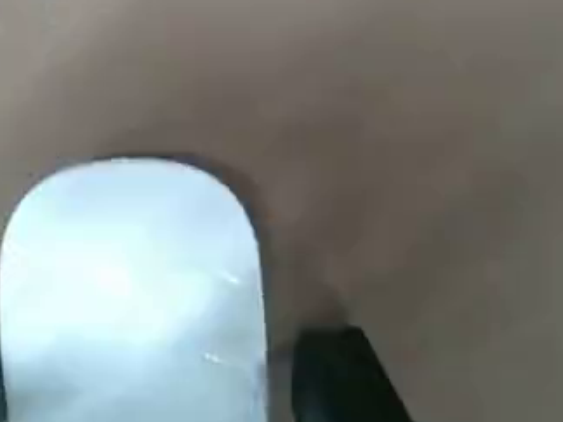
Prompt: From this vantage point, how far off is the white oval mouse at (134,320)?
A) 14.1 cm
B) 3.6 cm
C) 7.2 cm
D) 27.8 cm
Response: A

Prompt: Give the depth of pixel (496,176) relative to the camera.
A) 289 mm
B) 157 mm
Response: B

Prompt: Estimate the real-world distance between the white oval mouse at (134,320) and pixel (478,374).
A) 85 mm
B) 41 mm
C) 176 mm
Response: A

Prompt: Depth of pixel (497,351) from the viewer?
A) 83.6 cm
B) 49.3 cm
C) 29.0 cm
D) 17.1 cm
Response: D

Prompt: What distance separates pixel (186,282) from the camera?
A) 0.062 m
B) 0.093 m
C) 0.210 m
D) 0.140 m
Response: D

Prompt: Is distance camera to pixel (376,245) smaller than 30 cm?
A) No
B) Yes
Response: B

